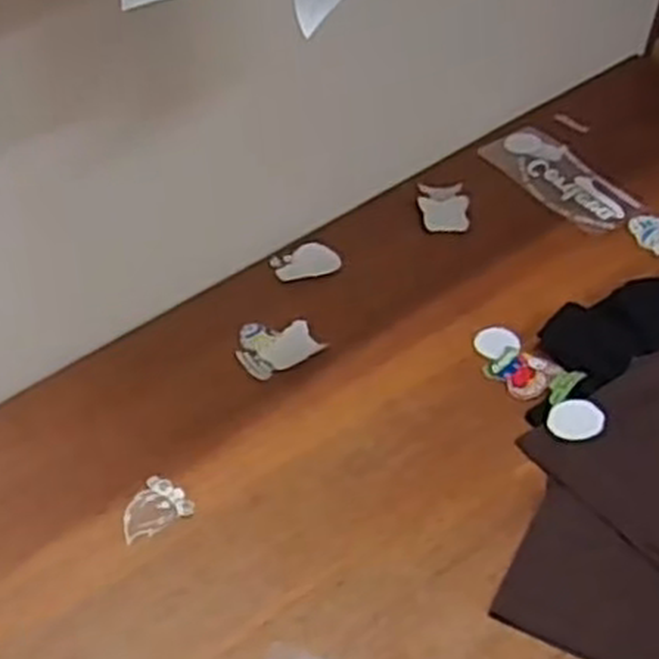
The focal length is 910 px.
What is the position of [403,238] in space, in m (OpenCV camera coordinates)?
(0.097, -0.120, 1.296)

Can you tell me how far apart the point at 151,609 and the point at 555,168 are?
0.902m

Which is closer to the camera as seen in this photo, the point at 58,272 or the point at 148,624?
the point at 148,624

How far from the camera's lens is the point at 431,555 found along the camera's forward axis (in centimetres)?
92.7

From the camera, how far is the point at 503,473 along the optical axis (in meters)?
1.009

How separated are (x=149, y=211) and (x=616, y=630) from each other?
27.22 inches

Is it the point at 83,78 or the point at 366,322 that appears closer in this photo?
the point at 83,78

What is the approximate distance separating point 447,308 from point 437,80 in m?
0.406

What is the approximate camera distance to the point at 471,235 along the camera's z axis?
130.7cm

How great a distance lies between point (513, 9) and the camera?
1.561 meters

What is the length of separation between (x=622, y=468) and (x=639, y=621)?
167 millimetres

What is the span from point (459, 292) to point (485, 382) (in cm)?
16.0

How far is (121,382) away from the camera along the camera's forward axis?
1084mm

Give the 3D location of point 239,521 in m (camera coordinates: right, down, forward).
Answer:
(-0.095, 0.203, 0.944)

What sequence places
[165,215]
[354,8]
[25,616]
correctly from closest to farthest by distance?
[25,616]
[165,215]
[354,8]

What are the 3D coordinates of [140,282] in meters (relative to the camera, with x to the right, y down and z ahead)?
(-0.235, -0.057, 1.132)

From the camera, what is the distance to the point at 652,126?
1.571 meters

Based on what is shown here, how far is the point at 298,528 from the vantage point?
36.97 inches

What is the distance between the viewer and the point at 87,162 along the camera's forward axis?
104.6cm

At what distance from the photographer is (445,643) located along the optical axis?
0.862 m

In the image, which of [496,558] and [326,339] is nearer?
[496,558]

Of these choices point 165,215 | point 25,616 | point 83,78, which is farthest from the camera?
point 165,215

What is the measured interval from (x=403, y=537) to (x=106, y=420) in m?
0.366
